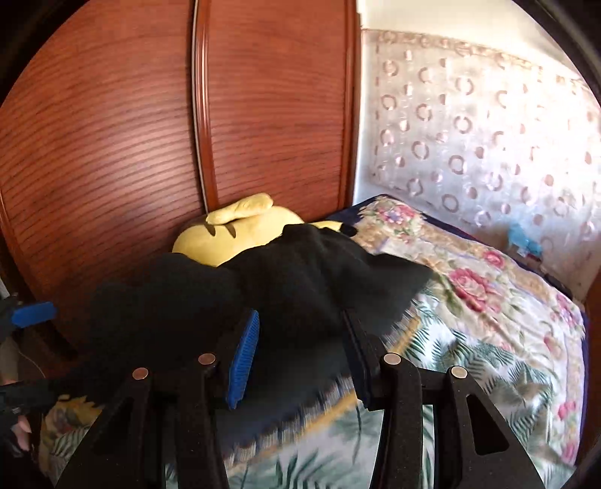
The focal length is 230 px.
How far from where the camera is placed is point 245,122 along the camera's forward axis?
67.8 centimetres

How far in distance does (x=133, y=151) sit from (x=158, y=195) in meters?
0.167

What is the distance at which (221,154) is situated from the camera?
26.52 inches

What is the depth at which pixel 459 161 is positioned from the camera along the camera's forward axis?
1.055m

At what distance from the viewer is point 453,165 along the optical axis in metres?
1.090

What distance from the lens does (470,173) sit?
3.386 feet

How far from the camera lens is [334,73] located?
81.8 centimetres

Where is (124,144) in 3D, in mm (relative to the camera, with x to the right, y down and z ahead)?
(-479, -304, 441)

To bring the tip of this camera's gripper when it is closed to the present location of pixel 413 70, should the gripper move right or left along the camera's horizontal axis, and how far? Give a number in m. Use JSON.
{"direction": "right", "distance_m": 0.686}

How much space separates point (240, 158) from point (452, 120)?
3.932 feet

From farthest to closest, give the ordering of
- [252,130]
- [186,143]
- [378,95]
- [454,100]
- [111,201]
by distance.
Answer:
[378,95] → [454,100] → [252,130] → [186,143] → [111,201]

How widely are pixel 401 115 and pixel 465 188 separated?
598mm

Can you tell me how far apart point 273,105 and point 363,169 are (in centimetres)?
98.5

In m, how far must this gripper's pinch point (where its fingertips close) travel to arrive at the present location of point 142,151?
0.671

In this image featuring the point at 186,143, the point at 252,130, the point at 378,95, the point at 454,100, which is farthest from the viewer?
the point at 378,95

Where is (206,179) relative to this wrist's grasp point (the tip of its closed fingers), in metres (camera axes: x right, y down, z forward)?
(-0.306, -0.284, 0.557)

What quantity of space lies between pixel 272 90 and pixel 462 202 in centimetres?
120.9

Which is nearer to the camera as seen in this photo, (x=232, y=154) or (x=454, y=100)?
(x=232, y=154)

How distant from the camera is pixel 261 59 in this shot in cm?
57.6

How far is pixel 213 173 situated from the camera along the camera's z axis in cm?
68.7

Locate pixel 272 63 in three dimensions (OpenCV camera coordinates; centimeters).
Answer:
(-10.0, -67.9, 60.9)

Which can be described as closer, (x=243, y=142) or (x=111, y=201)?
(x=111, y=201)

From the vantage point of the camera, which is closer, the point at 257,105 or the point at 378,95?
the point at 257,105

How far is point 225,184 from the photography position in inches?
29.12

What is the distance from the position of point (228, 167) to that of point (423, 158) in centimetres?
115.7

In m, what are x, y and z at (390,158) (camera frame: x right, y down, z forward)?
(0.588, -0.645, 1.366)
